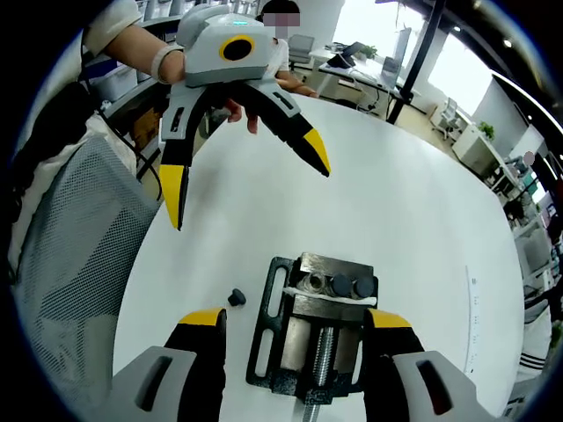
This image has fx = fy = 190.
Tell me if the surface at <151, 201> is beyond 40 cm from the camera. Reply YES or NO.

NO

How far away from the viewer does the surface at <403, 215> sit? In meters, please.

0.282

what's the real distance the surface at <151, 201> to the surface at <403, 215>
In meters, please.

0.414

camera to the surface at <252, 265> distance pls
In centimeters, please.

21.1

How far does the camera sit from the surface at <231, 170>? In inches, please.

11.1

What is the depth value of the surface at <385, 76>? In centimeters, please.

46.4

